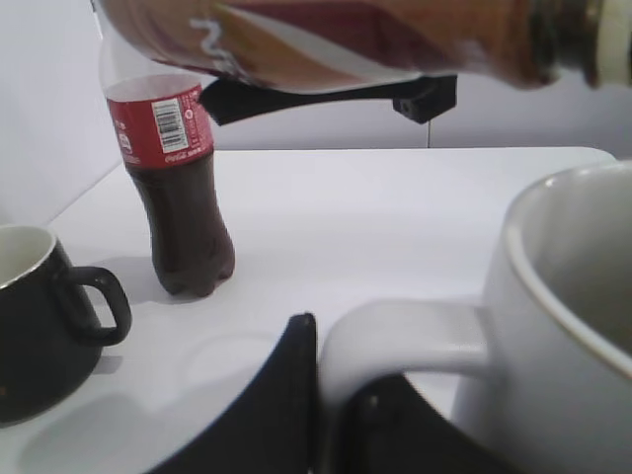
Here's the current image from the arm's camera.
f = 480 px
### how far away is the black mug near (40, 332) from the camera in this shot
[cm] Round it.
27

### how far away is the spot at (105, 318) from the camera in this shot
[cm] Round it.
36

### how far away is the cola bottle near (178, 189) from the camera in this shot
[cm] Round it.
33

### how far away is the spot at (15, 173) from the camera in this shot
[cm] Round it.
45

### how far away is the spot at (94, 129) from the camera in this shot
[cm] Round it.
57

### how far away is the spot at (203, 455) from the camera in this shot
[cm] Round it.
6

